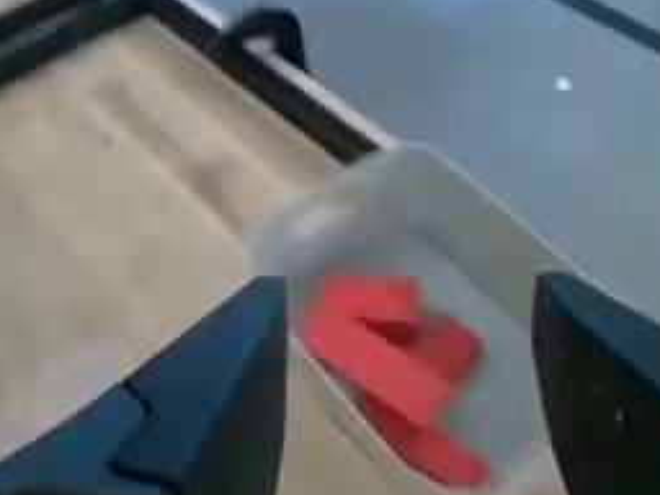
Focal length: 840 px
Give me the direct distance from the spot at x=202, y=230 to the spot at x=32, y=153.
A) 244 mm
B) 165 mm
B)
Quick one: depth of the spot at x=442, y=163?
A) 509 mm
B) 1120 mm
A)
How far into the scene is the spot at x=511, y=127, counting from the camera?
A) 3963 mm
B) 1804 mm
B)
From this vantage point, how far off is the spot at x=6, y=1?
A) 3435 mm
B) 1631 mm
C) 774 mm
C)
I'd like the distance from the camera to the spot at x=625, y=104.
A) 6369 mm
B) 983 mm
C) 3416 mm
D) 1832 mm
D)
Is the spot at x=540, y=171 more in the foreground than the spot at x=32, y=153?
A) Yes
B) No
B)
